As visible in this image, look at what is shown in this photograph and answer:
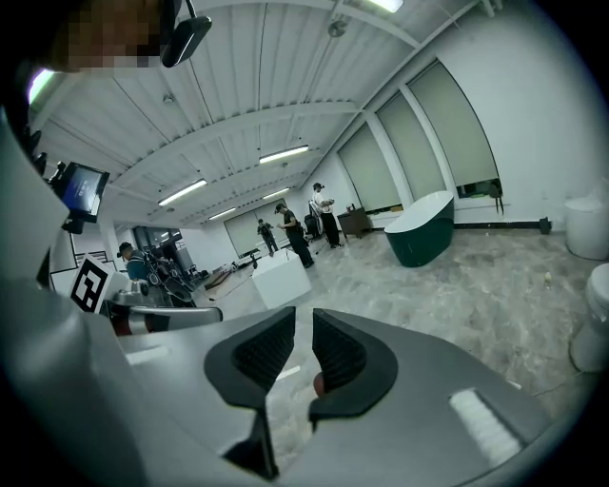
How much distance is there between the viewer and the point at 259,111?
67.52 inches

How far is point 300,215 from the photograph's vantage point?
18.513 ft

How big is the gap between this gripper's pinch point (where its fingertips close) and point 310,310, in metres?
1.708

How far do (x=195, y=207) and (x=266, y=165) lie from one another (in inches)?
111.66

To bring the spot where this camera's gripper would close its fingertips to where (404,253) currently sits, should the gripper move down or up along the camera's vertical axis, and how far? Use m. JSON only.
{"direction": "down", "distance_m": 0.123}

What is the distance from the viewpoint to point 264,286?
1915 millimetres

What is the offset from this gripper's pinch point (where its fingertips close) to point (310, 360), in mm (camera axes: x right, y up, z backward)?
(48, -915, -838)

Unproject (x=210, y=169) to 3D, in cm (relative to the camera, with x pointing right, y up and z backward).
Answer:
(-210.5, 153.4, -267.7)

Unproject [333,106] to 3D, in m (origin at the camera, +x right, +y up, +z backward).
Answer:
(0.515, 2.444, -2.058)

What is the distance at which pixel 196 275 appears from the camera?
16.526ft

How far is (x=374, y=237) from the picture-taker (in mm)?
3250

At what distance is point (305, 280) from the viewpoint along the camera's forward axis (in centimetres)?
208.4

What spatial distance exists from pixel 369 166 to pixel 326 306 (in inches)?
128.30

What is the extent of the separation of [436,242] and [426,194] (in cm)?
135.1

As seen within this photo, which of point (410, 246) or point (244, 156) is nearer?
point (410, 246)

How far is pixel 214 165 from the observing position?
2.624 meters

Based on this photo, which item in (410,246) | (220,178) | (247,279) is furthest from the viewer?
(247,279)

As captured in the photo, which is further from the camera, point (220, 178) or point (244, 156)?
point (220, 178)

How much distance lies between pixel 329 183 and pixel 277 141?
8.190 feet

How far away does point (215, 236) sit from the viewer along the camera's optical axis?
4.942 m

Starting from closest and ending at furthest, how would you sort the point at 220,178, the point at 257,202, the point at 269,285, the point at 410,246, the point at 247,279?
1. the point at 410,246
2. the point at 269,285
3. the point at 220,178
4. the point at 247,279
5. the point at 257,202

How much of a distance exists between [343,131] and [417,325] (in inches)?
153.58

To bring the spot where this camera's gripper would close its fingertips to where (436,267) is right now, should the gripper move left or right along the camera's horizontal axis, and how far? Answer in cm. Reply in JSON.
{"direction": "right", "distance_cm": 147.5}

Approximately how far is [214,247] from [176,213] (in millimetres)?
1871

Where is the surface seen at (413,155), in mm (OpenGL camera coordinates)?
(1964, 1516, -2033)

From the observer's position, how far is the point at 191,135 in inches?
57.94

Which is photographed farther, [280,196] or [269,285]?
[280,196]
